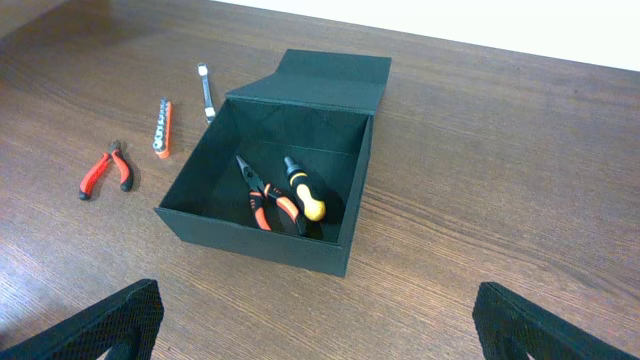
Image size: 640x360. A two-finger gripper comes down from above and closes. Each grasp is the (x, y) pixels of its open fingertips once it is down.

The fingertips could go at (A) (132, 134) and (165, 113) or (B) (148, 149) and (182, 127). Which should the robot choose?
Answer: B

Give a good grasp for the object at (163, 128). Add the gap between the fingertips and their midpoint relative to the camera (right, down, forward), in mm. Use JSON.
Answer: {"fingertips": [[148, 134], [185, 128]], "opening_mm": 59, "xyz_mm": [-240, -75, 515]}

